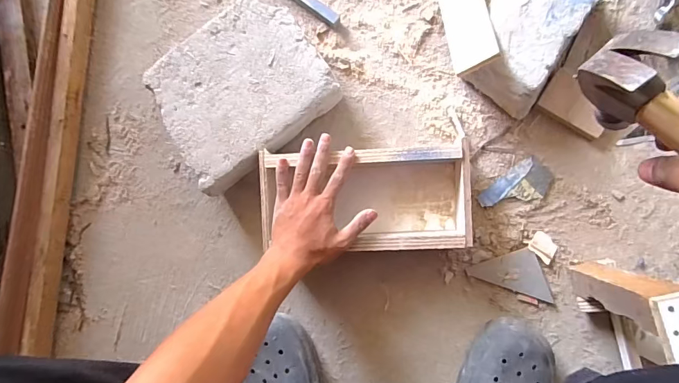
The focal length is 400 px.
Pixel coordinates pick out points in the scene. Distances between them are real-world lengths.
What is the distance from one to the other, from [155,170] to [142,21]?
9.92 inches

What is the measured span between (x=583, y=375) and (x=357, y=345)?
0.969 ft

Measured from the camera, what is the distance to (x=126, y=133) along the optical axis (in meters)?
0.666

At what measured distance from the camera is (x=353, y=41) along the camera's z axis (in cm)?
62.1

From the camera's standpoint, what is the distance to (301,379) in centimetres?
55.1

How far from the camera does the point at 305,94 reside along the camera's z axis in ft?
1.829

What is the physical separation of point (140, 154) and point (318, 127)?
302mm

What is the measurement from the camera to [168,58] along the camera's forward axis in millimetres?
582

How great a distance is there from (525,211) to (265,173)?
1.250ft

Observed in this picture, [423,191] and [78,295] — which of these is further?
[78,295]

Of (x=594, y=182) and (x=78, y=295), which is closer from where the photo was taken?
(x=594, y=182)

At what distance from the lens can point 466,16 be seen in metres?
0.542

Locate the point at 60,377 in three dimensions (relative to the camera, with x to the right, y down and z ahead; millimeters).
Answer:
(-232, 155, 331)

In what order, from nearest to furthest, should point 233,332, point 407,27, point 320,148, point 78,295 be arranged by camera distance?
point 233,332
point 320,148
point 407,27
point 78,295

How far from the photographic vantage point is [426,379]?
0.595 meters

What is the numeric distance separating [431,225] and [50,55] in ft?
2.197

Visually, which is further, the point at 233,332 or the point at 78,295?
the point at 78,295

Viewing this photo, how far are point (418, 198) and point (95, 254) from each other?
54.2cm

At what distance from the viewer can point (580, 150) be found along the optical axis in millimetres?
577

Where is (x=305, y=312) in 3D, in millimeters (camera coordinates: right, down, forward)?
(-53, 189, 624)

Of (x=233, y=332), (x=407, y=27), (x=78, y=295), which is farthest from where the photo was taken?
(x=78, y=295)

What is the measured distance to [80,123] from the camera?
26.21 inches

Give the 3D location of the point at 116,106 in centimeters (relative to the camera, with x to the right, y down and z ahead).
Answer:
(-37.2, -14.2, 66.5)
